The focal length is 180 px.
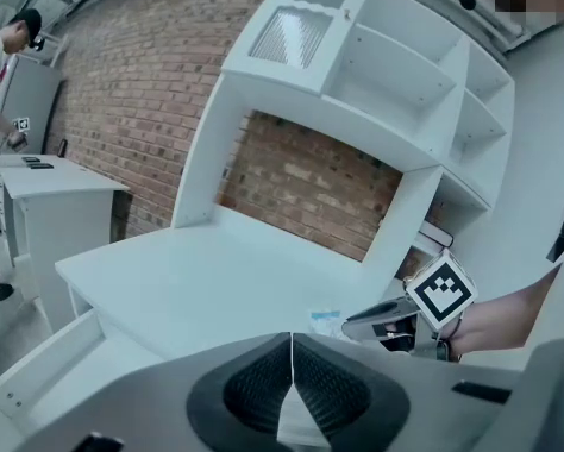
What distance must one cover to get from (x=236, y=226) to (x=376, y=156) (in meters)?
0.65

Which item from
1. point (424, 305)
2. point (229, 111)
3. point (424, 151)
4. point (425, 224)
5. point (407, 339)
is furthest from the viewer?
point (229, 111)

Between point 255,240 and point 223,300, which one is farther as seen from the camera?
point 255,240

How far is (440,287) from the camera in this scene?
6.16 inches

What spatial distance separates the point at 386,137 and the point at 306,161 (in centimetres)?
35.3

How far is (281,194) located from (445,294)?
70.7 centimetres

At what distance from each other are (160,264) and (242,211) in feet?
1.67

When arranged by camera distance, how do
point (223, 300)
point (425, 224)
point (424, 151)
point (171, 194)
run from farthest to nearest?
point (171, 194) > point (425, 224) > point (424, 151) > point (223, 300)

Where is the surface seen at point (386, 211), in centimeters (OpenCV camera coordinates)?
(47.4, -7.6, 75.1)

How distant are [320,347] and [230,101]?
2.337ft

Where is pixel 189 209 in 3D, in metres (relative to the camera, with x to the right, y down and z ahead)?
(-0.323, -0.060, 0.600)

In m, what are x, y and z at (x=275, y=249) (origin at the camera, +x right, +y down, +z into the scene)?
(-0.028, 0.096, 0.740)

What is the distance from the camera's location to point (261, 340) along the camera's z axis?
86 millimetres

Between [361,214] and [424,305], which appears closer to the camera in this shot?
[424,305]

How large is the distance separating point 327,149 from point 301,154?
0.12m

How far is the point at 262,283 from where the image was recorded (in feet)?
1.45

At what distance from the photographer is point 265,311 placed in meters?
0.34

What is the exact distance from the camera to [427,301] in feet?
0.53

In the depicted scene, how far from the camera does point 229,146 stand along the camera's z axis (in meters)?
0.69

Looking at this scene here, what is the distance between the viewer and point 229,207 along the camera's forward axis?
831mm

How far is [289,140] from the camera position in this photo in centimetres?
75.6

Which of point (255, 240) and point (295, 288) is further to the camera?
point (255, 240)

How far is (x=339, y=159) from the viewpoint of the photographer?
74.4 centimetres
